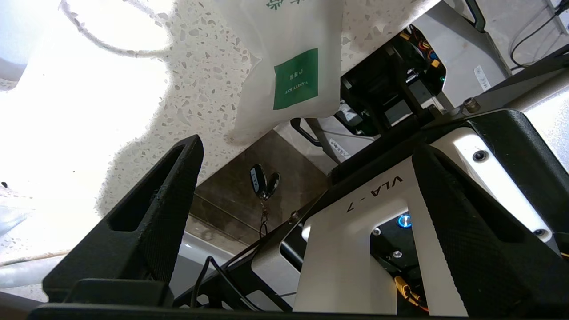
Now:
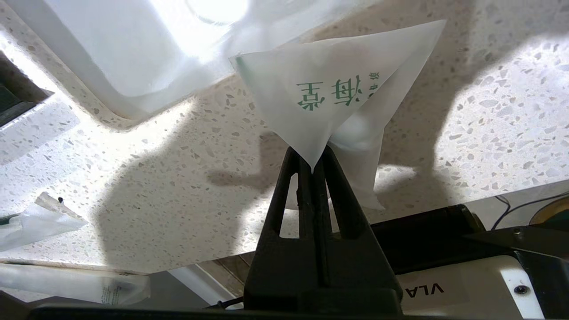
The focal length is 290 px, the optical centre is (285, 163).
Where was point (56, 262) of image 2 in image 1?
[43, 253]
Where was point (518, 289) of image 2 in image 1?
[476, 156]
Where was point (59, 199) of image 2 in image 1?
[3, 184]
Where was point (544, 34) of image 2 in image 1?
out of view
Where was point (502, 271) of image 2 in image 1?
[456, 143]
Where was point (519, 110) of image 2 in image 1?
out of view
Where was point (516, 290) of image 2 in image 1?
[475, 157]
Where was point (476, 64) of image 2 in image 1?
out of view
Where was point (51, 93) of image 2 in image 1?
out of view
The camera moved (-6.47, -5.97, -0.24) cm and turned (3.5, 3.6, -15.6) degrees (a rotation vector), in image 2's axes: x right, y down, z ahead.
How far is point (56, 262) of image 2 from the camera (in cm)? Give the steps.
In image 1: (43, 253)
Lens distortion: small
Corrected for the turn = (43, 253) rotated by (-3.5, -3.6, 15.6) degrees = (-13, 202)
Disparity in x = -13 − 56 = -69 px
Pixels from centre = -13 − 285 = -298 px
Depth = (focal length × move right − pixels from centre × move ahead) ÷ disparity = (290 × (-6.47) − (-298) × (-0.24)) ÷ (-69) = (-1876.3 − 71.52) ÷ (-69) = -1947.82 ÷ (-69) = 28.2 cm
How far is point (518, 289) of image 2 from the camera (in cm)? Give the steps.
In image 1: (476, 156)
Lens distortion: small
Corrected for the turn = (476, 156) rotated by (-3.5, -3.6, 15.6) degrees = (445, 221)
Disparity in x = 445 − 518 = -73 px
Pixels from centre = 445 − 285 = 160 px
Depth = (focal length × move right − pixels from centre × move ahead) ÷ disparity = (290 × (-6.47) − 160 × (-0.24)) ÷ (-73) = (-1876.3 − (-38.4)) ÷ (-73) = -1837.9 ÷ (-73) = 25.2 cm
